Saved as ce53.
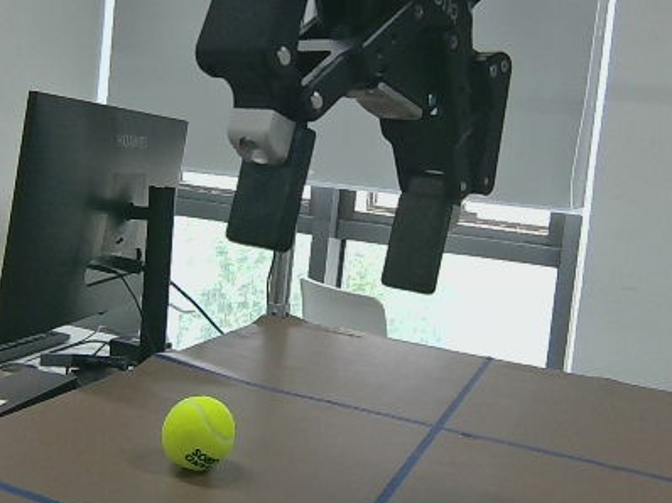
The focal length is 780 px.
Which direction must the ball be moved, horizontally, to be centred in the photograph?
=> right
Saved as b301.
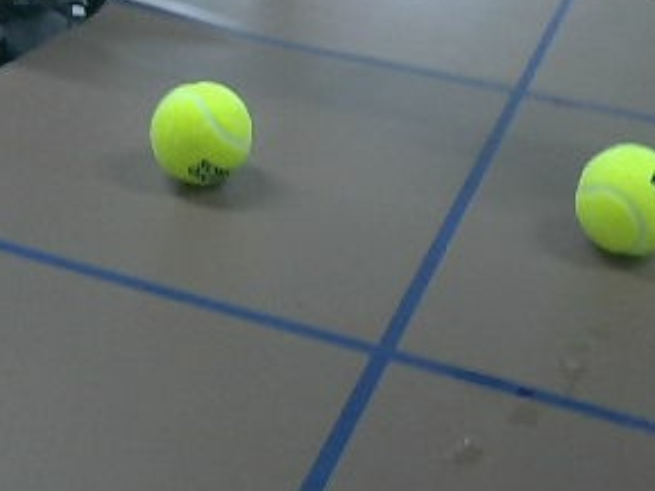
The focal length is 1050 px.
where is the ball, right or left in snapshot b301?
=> left
